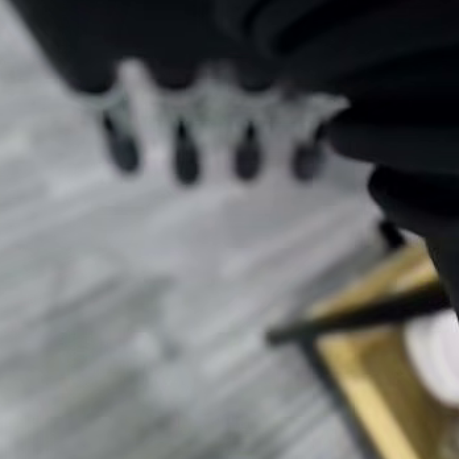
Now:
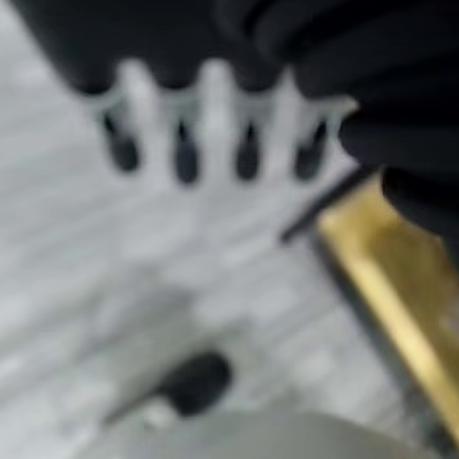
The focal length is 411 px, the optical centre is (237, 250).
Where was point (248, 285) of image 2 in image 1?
[235, 398]
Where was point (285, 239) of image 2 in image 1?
[274, 341]
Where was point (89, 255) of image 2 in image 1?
[57, 371]
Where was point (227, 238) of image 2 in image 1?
[213, 342]
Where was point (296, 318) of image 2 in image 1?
[285, 435]
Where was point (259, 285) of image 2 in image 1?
[246, 397]
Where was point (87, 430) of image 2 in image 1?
out of view
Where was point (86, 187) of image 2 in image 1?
[57, 288]
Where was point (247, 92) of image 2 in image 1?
on the gripper
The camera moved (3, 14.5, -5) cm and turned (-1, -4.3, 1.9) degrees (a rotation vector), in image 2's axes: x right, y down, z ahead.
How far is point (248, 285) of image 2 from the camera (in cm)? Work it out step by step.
In image 1: (235, 398)
Lens distortion: small
Corrected for the turn = (235, 398) rotated by (1, 4.3, -1.9) degrees = (271, 390)
Disparity in y = 390 − 285 = 105 px
Pixels from centre = 390 − 250 = 140 px
Depth = (focal length × move down − pixels from centre × move ahead) / disparity = (411 × 14.5 − 140 × (-5)) / 105 = (5959.5 − (-700)) / 105 = 6659.5 / 105 = 63.4 cm
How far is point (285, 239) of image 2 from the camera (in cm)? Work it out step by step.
In image 1: (274, 341)
Lens distortion: small
Corrected for the turn = (274, 341) rotated by (1, 4.3, -1.9) degrees = (308, 333)
Disparity in y = 333 − 239 = 94 px
Pixels from centre = 333 − 250 = 83 px
Depth = (focal length × move down − pixels from centre × move ahead) / disparity = (411 × 14.5 − 83 × (-5)) / 94 = (5959.5 − (-415)) / 94 = 6374.5 / 94 = 67.8 cm
